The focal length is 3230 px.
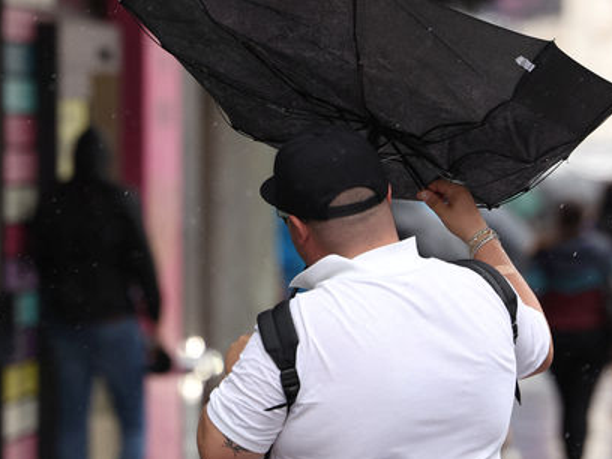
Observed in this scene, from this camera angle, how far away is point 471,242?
5.89 m

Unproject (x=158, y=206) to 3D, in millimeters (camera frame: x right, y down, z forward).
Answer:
(-711, -112, 15530)

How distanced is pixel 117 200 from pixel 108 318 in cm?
48

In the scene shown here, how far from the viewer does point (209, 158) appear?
56.1ft

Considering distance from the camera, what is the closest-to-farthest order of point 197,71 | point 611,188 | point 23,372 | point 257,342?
1. point 257,342
2. point 197,71
3. point 23,372
4. point 611,188

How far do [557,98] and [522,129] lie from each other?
9 cm

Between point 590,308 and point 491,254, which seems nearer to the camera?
point 491,254

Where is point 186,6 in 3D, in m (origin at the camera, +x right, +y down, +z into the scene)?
(-0.22, -0.42, 6.01)

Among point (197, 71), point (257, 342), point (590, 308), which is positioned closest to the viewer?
point (257, 342)

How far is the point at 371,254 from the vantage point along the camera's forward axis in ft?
17.1

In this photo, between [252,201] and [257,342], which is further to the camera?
[252,201]

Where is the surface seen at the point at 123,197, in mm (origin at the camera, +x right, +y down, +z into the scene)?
(-722, -128, 12796)

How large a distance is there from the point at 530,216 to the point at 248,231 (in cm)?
2690

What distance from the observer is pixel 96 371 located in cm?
1324

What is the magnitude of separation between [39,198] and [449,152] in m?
7.42

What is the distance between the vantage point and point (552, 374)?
1612 centimetres

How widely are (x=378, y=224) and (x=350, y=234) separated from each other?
0.19 ft

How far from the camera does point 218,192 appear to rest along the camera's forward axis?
17.2m

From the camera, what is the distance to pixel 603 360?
53.9 ft

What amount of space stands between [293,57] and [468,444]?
100 centimetres

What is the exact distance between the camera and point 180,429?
15858 millimetres

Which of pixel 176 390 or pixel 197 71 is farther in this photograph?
pixel 176 390

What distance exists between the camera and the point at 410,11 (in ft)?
18.8
